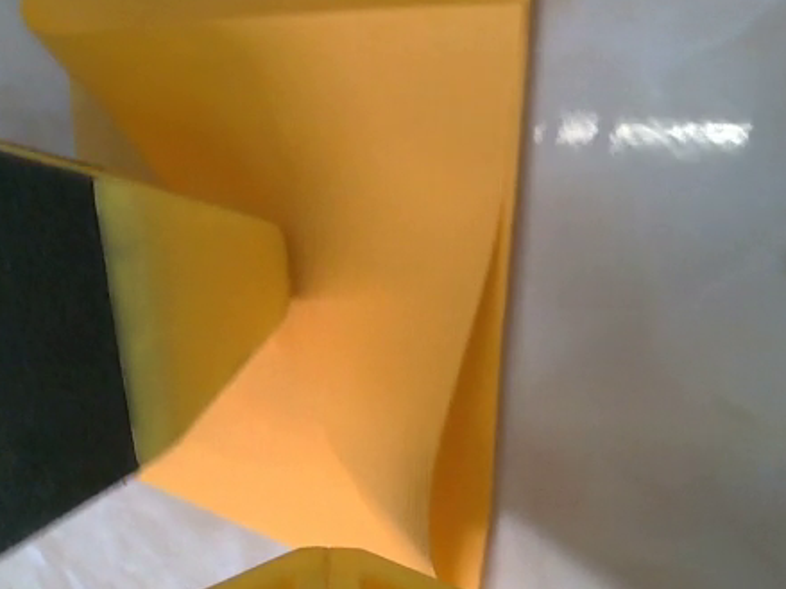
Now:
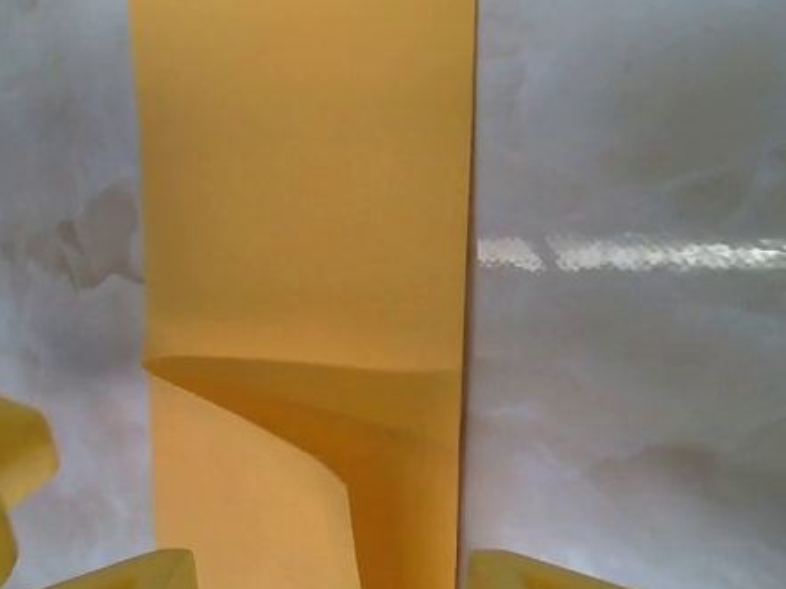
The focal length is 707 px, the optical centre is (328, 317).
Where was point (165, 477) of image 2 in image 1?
hidden
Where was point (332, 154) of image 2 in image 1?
out of view
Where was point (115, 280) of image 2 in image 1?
out of view
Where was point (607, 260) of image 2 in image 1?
out of view
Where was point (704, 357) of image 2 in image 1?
out of view
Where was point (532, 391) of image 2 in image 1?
out of view
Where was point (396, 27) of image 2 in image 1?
out of view
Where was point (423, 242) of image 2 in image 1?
out of view
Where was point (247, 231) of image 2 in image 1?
out of view
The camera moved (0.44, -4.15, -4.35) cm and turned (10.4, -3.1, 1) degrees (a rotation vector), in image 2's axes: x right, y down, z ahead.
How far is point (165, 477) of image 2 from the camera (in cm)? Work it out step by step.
Same point in image 1: hidden, so can't triangulate
Depth by eye ≈ 18.7 cm
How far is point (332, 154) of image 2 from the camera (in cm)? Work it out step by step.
Same point in image 1: out of view, so can't triangulate
Depth by eye ≈ 14.3 cm
